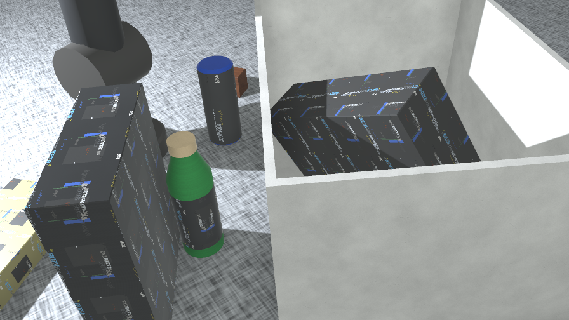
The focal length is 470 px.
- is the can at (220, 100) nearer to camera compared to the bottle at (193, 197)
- no
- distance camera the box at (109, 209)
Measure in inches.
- about 13.7 in
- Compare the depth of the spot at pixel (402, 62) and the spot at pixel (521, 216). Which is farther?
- the spot at pixel (402, 62)
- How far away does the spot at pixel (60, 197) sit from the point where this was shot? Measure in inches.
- about 13.7 in
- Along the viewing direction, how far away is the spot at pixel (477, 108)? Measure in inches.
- about 25.5 in
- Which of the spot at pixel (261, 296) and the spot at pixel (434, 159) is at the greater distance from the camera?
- the spot at pixel (261, 296)
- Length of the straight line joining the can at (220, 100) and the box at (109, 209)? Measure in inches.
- about 14.5 in
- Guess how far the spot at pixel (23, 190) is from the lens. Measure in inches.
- about 24.8 in
